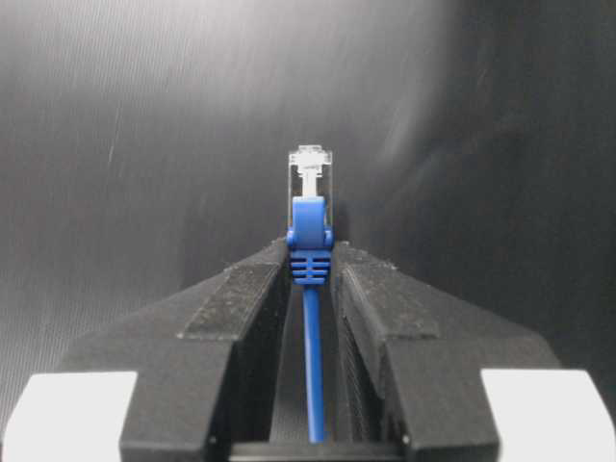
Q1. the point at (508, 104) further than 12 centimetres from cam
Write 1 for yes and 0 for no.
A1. 1

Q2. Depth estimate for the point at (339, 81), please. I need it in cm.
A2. 19.6 centimetres

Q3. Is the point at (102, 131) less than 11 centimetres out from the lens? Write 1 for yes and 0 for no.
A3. 0

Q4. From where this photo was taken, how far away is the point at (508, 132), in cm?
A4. 19.3 centimetres

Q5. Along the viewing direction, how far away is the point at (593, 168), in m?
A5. 0.191 metres

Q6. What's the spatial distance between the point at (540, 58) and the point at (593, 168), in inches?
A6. 1.5 inches

